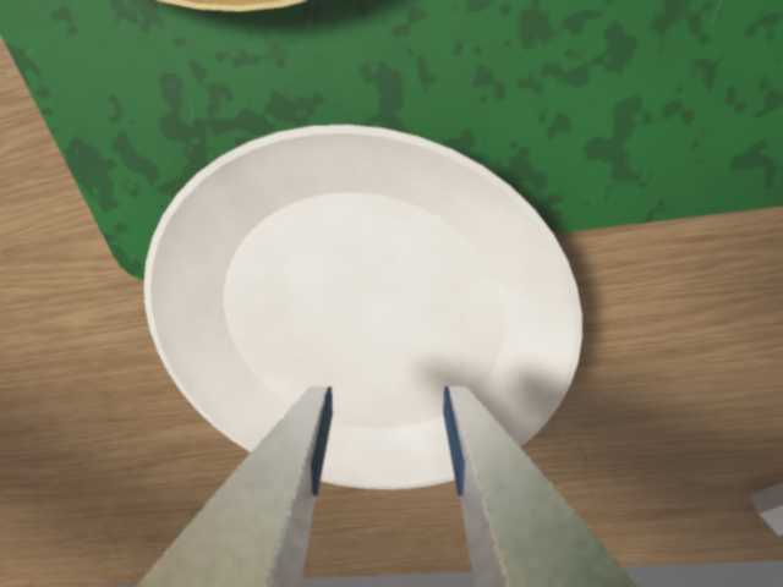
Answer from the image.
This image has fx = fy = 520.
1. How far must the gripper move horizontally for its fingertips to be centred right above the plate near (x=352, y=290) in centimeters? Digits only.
1.9
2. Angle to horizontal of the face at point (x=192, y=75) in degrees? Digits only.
0
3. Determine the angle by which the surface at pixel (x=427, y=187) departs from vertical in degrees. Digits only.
63
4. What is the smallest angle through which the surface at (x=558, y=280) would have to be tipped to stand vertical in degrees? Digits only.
58
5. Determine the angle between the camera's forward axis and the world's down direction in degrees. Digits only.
32
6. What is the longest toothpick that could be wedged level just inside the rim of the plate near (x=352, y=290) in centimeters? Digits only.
16.0
